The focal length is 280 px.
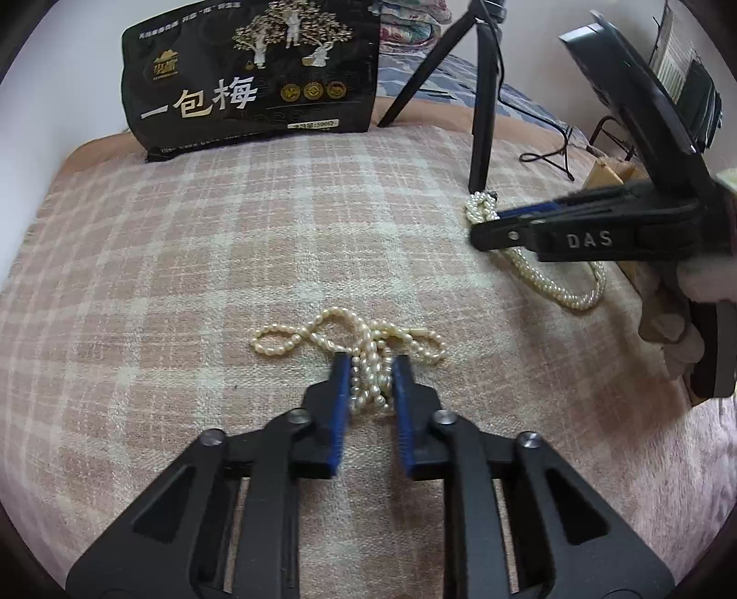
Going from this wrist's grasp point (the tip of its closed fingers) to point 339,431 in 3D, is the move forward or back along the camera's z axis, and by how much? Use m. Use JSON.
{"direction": "back", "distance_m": 0.054}

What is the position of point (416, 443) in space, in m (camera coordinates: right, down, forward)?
(0.013, 0.042, 0.069)

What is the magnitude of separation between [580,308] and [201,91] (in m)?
0.33

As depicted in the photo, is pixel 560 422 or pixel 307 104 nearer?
pixel 560 422

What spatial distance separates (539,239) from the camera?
0.10 m

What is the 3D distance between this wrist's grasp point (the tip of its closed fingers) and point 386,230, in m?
0.08

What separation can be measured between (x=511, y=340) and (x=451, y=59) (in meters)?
1.24

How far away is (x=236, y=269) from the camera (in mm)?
137

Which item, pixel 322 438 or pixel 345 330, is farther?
pixel 345 330

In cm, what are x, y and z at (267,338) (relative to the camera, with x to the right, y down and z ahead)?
(-4.5, 2.1, 11.8)

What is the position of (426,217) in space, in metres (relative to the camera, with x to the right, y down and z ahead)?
(0.037, -0.048, 0.178)

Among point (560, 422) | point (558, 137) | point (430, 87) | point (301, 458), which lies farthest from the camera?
point (430, 87)

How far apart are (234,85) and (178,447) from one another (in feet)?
0.83

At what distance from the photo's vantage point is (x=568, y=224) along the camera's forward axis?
89 mm

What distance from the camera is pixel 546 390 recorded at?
118mm

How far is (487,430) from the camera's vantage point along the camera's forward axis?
0.11 metres

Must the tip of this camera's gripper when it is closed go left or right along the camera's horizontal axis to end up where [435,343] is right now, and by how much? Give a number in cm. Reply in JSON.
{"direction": "right", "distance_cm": 3.1}

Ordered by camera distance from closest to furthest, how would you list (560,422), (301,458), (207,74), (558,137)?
1. (301,458)
2. (560,422)
3. (207,74)
4. (558,137)

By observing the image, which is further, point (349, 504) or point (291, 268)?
point (291, 268)

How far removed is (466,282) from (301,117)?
19.4 cm

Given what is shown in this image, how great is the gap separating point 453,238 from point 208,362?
15.1 cm

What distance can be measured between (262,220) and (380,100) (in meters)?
0.26

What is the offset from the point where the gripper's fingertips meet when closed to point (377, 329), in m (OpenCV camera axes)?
(0.004, -0.017, -0.003)

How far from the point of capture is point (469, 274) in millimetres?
154

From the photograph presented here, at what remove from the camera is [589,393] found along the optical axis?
0.388ft

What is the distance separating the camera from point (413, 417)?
80mm

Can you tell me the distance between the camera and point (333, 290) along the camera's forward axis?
0.450 ft
